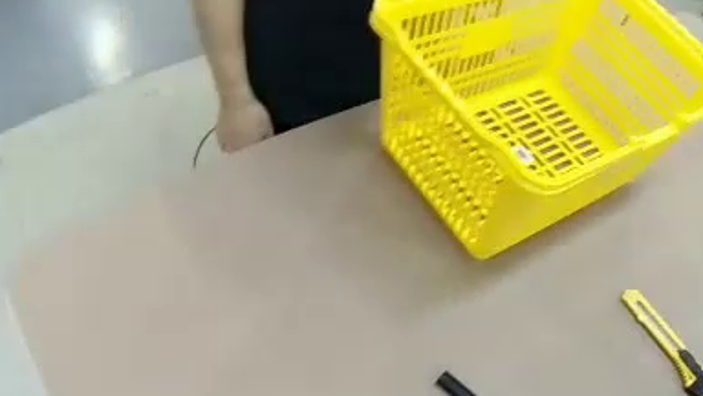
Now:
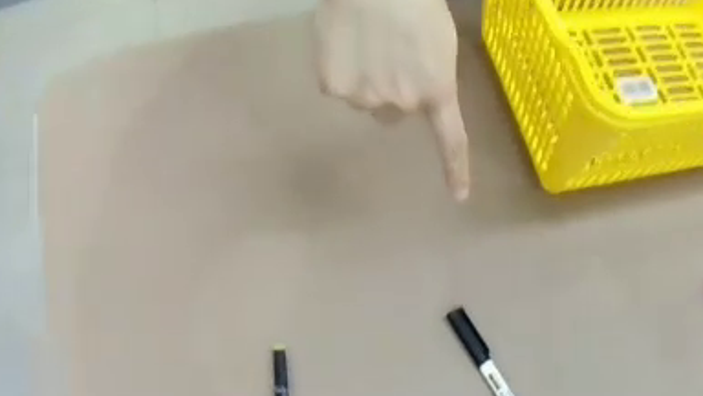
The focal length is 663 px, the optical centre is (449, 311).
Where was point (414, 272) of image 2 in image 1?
[396, 355]
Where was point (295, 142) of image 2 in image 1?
[259, 271]
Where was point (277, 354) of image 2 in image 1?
out of view
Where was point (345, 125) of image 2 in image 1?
[296, 247]
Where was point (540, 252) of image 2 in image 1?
[487, 310]
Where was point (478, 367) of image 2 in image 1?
out of view
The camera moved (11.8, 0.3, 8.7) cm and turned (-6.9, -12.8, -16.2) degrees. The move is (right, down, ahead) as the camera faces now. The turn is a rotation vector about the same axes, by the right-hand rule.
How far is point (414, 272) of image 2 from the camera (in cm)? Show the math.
Same point in image 1: (396, 355)
Lens distortion: small
Corrected for the turn = (396, 355) rotated by (6.9, 12.8, 16.2) degrees = (544, 280)
Shift in x = 544 - 414 = 130 px
Pixels from centre = 544 - 449 = 95 px
Depth = (focal length * move right - pixels from centre * move ahead) / shift = (663 * 11.8 - 95 * 8.7) / 130 = (7823.4 - 826.5) / 130 = 6996.9 / 130 = 53.8 cm
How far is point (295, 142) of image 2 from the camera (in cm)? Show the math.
Same point in image 1: (259, 271)
Lens distortion: too large to triangulate
Depth ~ 55.3 cm
